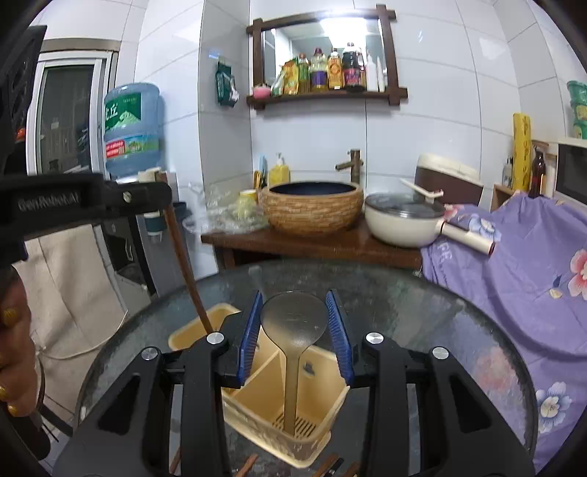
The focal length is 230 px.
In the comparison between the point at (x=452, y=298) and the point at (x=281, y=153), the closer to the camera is the point at (x=452, y=298).
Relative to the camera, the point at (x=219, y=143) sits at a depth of 891 mm.
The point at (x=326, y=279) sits 536 mm from the camera.
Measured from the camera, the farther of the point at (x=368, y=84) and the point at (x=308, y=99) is the point at (x=308, y=99).
